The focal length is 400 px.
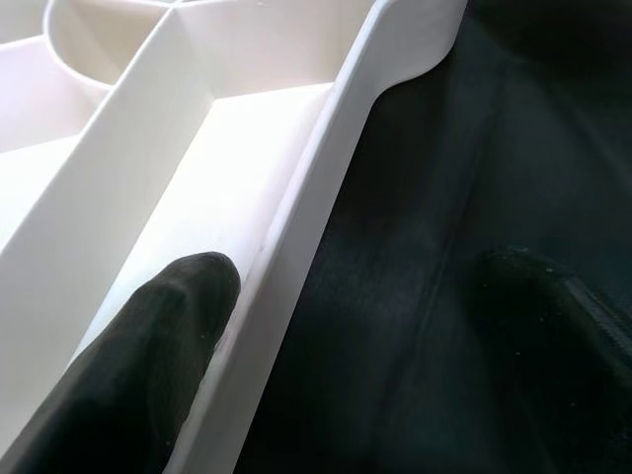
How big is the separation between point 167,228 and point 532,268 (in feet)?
0.37

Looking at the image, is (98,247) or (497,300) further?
(98,247)

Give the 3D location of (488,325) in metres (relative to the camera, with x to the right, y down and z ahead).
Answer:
(0.041, 0.021, 0.095)

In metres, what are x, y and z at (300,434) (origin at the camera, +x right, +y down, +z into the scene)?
(-0.004, 0.047, 0.094)

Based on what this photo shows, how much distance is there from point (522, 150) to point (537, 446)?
83 mm

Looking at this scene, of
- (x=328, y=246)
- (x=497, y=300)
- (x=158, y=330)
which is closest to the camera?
(x=158, y=330)

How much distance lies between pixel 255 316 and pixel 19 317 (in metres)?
0.07

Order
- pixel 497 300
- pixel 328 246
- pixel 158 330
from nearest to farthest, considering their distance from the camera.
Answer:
pixel 158 330, pixel 497 300, pixel 328 246

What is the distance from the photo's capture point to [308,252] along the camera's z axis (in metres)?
0.10

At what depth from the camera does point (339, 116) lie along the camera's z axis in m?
0.10

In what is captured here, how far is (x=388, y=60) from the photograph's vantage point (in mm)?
122

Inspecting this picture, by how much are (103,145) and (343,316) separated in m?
0.09

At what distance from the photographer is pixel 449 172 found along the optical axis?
4.83 inches

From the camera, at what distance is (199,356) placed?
76mm

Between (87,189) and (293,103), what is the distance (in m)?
0.07

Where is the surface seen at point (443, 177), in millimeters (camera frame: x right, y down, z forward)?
(39, -18, 122)

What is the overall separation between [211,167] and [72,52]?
0.195ft

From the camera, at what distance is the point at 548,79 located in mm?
133

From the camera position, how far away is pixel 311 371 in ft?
0.33

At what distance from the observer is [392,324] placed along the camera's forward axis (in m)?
0.10

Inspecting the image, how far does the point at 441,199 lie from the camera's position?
0.12 meters

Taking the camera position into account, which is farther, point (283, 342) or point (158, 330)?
point (283, 342)
